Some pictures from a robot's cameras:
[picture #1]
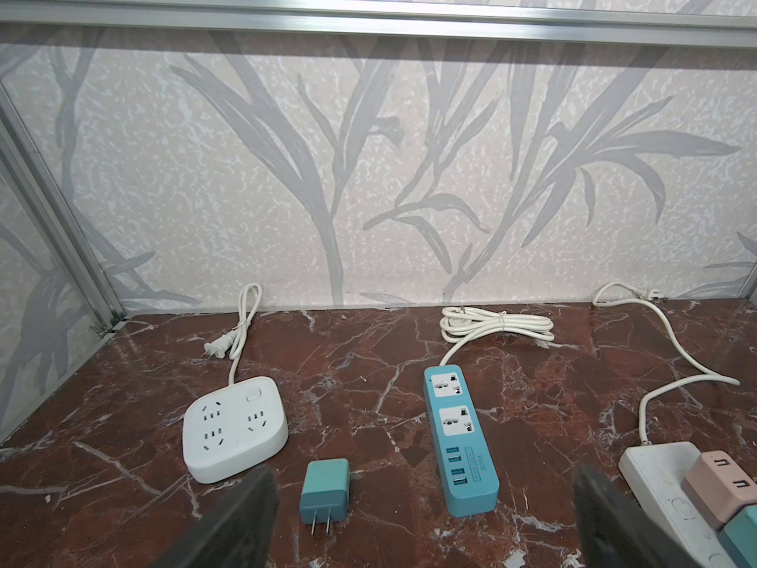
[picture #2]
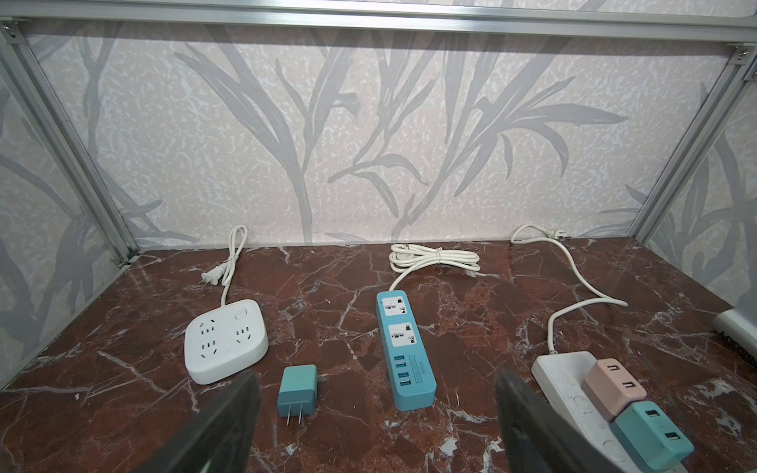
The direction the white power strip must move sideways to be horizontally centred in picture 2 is left.
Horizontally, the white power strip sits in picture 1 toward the right.
